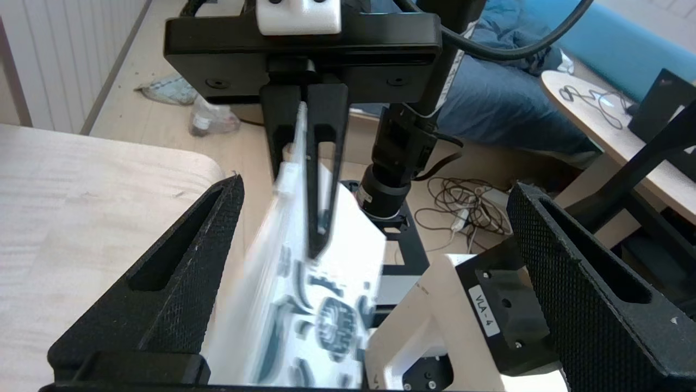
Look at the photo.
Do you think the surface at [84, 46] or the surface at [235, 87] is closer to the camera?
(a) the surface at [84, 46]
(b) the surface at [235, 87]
(b) the surface at [235, 87]

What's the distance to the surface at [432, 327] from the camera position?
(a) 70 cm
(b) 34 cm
(b) 34 cm

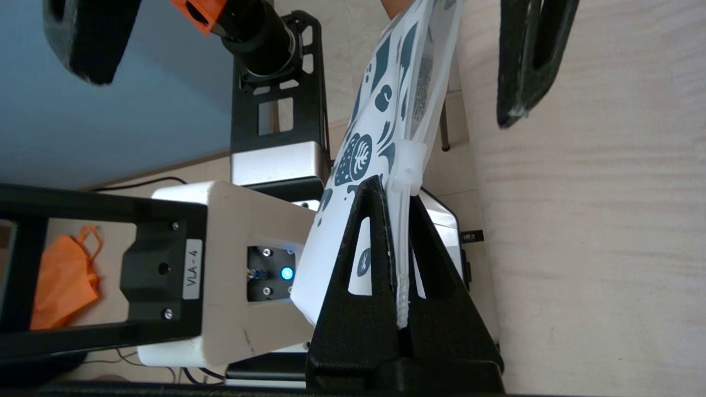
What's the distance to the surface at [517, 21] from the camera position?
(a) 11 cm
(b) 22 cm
(a) 11 cm

